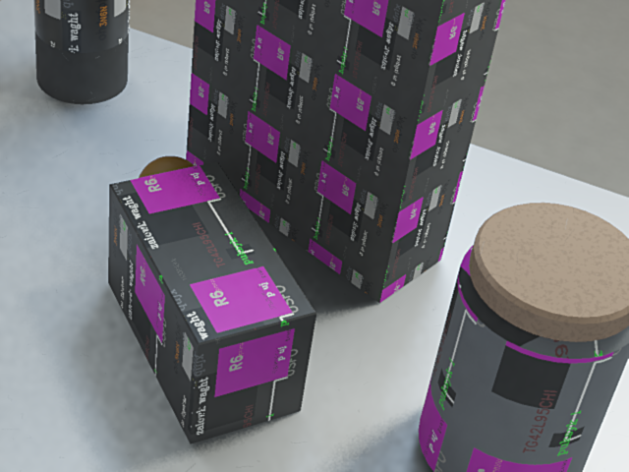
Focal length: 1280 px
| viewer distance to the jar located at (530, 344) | 21.6 in |
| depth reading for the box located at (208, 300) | 23.9 in |
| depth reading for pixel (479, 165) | 32.7 in |
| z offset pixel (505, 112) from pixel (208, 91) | 69.7 in |
